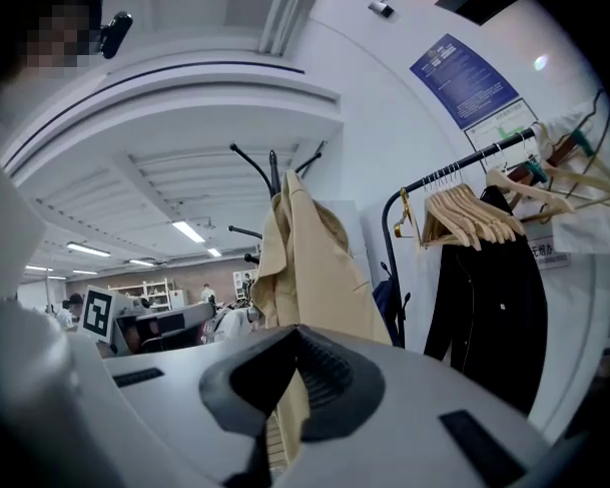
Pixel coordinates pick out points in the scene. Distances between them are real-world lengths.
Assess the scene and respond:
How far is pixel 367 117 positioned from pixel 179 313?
124.4 centimetres

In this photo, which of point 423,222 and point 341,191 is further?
point 341,191

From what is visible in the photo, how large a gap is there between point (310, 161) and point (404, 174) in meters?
0.53

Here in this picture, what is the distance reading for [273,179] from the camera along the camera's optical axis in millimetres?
479

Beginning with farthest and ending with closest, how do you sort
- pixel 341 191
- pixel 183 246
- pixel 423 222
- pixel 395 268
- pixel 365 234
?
pixel 183 246
pixel 341 191
pixel 365 234
pixel 423 222
pixel 395 268

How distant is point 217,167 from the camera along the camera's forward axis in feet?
4.96

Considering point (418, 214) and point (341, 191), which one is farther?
point (341, 191)

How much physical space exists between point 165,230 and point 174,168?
1.82 m

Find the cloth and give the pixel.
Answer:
[294, 405]

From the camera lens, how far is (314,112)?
2.972 ft

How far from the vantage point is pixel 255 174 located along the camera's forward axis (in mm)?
1843

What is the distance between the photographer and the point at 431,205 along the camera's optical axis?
1.302 ft

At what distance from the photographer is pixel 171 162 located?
1176mm

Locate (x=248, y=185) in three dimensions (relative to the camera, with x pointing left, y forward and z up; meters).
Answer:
(0.802, 2.033, 0.844)

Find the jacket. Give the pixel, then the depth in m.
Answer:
(315, 268), 0.176 m

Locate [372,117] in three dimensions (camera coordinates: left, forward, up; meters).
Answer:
(-0.422, 0.752, 0.789)

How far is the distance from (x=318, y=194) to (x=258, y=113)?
904mm

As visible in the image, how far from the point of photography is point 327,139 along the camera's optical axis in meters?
1.17

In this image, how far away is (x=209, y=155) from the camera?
1.30 meters
